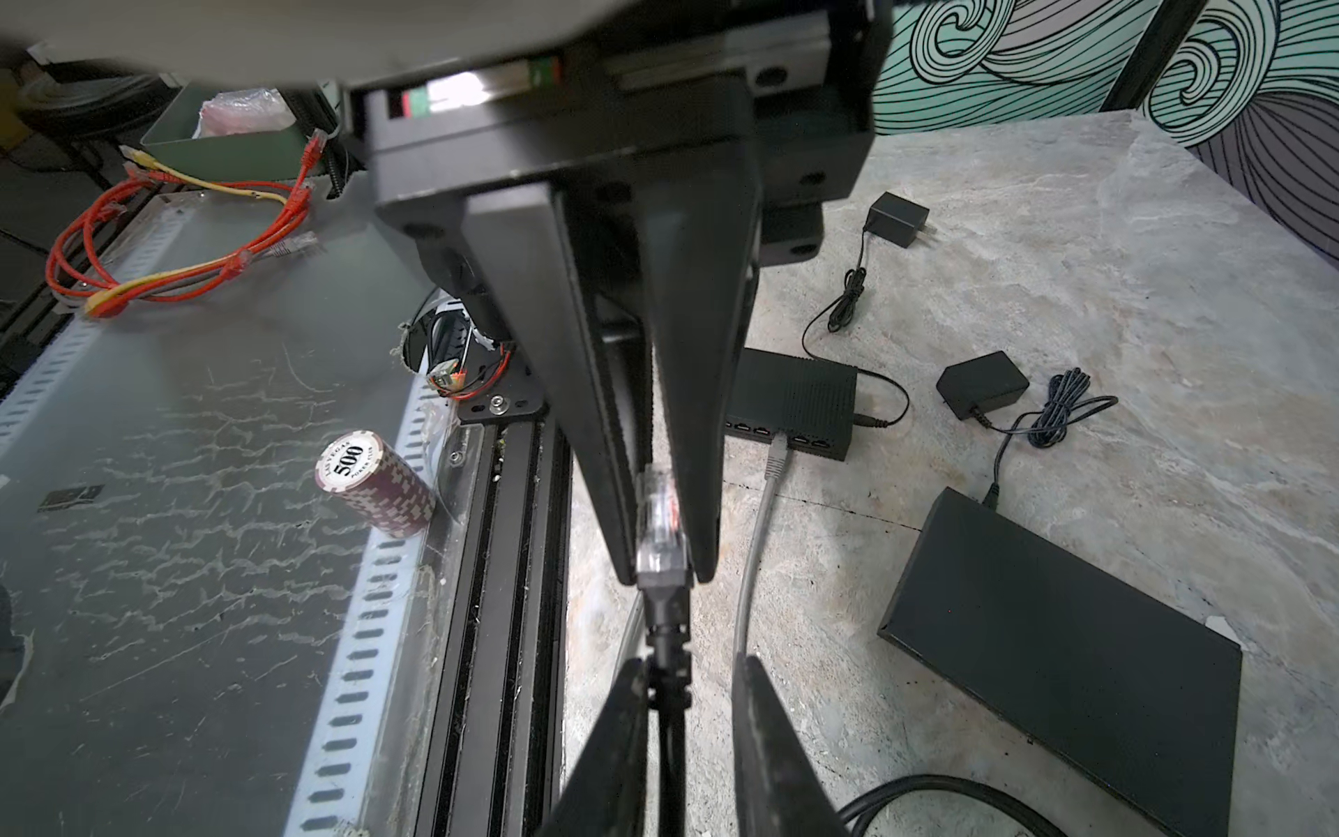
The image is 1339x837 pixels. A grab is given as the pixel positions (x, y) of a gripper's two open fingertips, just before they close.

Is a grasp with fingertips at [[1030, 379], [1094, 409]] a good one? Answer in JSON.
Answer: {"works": true}

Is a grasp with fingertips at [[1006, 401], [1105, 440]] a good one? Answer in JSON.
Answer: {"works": false, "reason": "blocked"}

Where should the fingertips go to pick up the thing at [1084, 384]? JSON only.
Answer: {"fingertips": [[1031, 448], [1057, 371]]}

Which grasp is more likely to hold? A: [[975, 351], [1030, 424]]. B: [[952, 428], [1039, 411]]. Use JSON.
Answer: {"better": "A", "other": "slips"}

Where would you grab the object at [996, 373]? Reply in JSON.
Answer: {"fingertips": [[942, 358], [1005, 441]]}

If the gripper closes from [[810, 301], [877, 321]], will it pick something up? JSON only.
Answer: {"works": true}

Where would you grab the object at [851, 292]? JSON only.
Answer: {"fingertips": [[828, 296], [869, 308]]}

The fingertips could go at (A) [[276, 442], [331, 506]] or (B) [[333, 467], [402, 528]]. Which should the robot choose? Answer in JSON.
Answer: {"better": "B", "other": "finger_hits_object"}

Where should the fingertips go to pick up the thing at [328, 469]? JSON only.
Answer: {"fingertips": [[339, 524], [416, 447]]}

